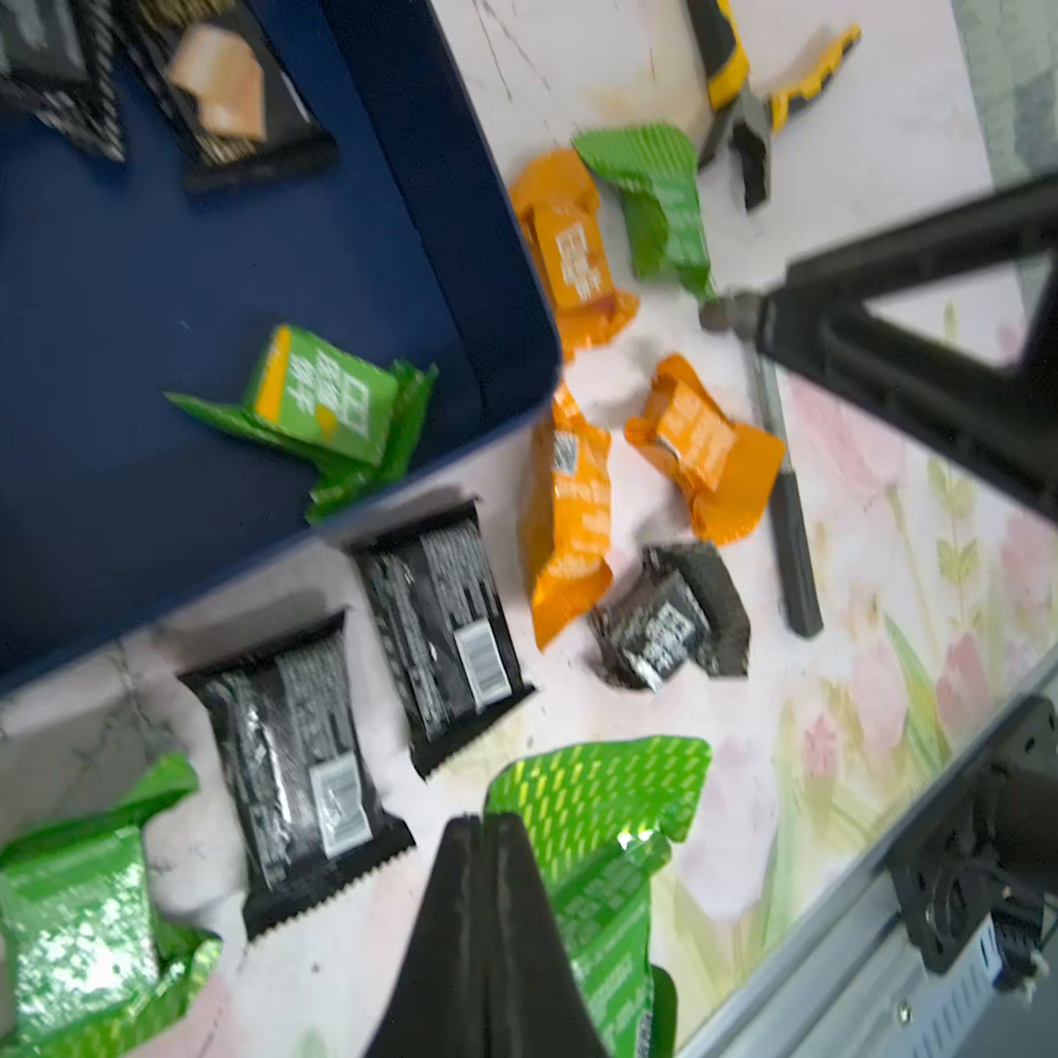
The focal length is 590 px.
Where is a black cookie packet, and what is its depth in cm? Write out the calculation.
Pixel: (243, 126)
Opposite edges: (162, 109), (277, 61)
Span in pixels = √((277 - 162)² + (109 - 61)²) = 125 px
Physical span ≈ 4.0 cm
Distance from the camera = focal length · physical span / span in pixels = 590 · 4.0 / 125 = 18.9 cm
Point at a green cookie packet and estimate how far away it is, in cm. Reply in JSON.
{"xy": [644, 160], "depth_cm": 28.2}
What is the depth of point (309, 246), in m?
0.210
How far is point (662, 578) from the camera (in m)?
0.255
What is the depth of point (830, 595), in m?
0.328
